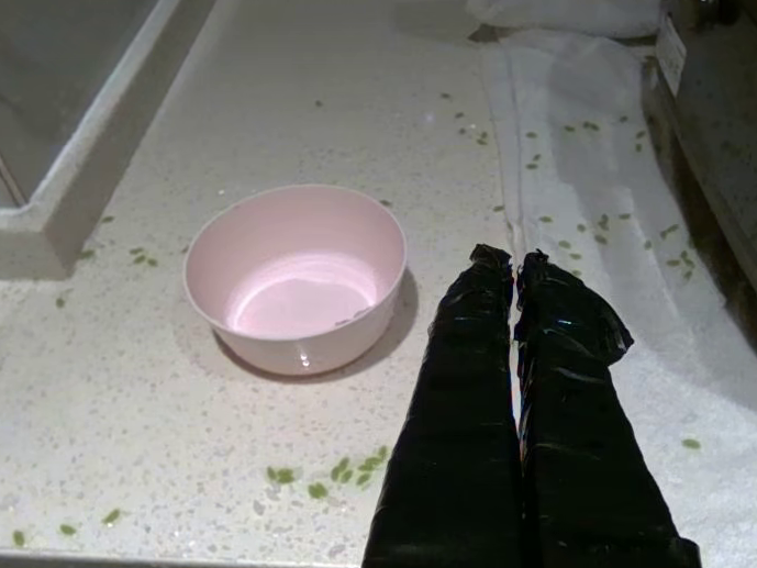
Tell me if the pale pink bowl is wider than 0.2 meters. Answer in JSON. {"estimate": false}
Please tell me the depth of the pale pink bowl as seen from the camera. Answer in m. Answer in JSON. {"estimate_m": 0.446}
